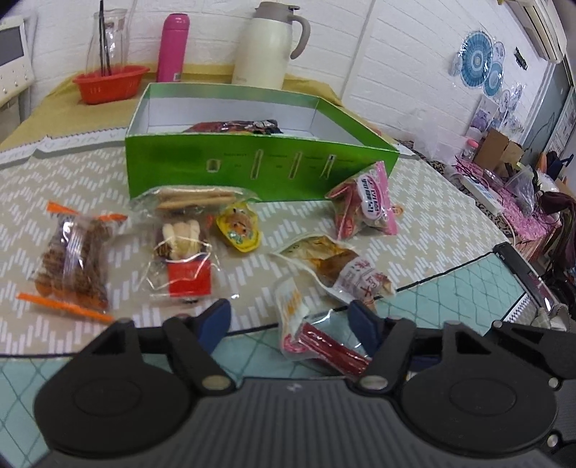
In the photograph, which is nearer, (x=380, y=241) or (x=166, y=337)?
(x=166, y=337)

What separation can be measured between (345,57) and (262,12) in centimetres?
33.8

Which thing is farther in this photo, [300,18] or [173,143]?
[300,18]

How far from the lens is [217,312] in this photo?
120 millimetres

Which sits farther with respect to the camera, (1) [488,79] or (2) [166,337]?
(1) [488,79]

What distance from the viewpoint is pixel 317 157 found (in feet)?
0.797

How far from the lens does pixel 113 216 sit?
0.154m

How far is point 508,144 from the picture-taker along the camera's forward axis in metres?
1.080

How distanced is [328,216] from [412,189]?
0.203 metres

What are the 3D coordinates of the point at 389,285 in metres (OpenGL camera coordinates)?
(0.068, -0.034, -0.186)

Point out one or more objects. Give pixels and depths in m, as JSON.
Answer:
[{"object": "pink pack", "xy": [363, 203], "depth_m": 0.229}, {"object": "yellow pack", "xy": [238, 227], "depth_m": 0.196}, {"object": "brown meat pack", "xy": [342, 266], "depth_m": 0.184}, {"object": "green box", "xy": [259, 169], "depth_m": 0.228}, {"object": "red-and-cream pack", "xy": [187, 259], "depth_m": 0.156}, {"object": "brown cookie pack", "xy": [74, 262], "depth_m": 0.115}]

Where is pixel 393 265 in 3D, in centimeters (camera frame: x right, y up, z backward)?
(9.0, -2.5, -23.9)

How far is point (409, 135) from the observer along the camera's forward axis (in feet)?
3.385

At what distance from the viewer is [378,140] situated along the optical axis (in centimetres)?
30.8

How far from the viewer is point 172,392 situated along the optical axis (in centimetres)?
4.9

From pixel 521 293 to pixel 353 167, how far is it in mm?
296

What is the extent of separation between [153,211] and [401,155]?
497 millimetres

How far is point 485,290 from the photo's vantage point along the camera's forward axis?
25.2 centimetres
